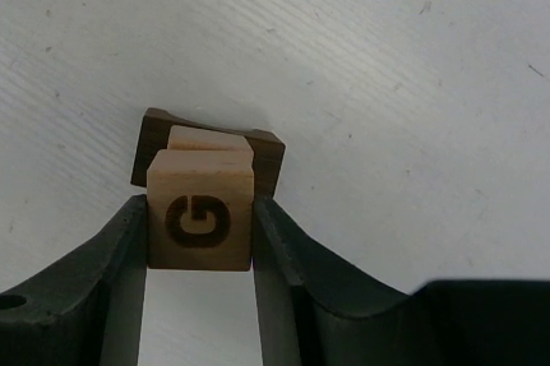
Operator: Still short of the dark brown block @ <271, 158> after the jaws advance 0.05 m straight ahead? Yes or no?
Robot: No.
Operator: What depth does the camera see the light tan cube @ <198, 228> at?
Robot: 0.140 m.
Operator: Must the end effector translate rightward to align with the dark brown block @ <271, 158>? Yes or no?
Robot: Yes.
